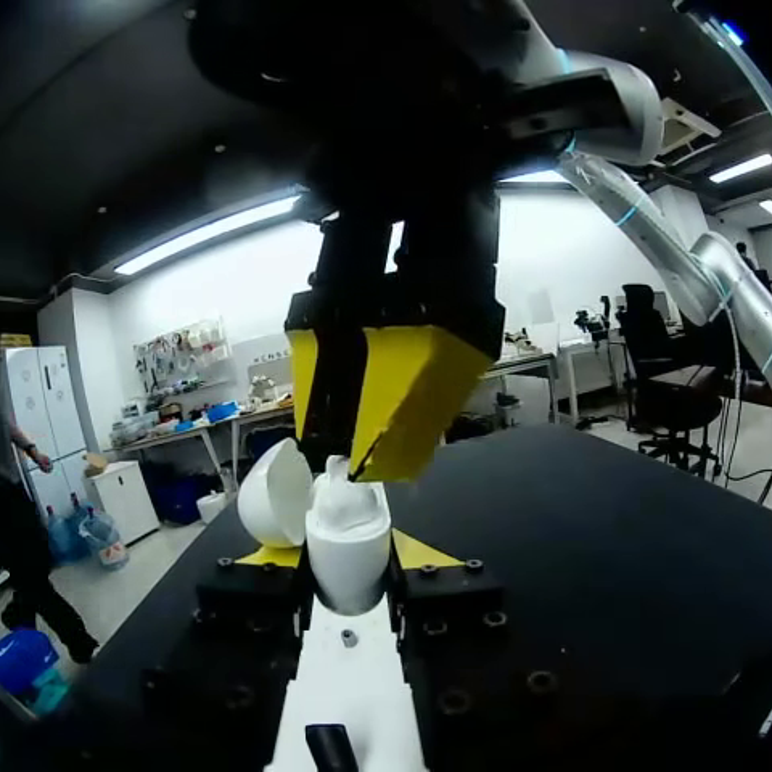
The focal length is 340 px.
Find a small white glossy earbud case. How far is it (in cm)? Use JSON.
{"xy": [348, 547], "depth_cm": 8.1}
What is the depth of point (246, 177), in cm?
248.1
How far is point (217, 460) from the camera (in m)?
2.742
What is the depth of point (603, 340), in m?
2.349
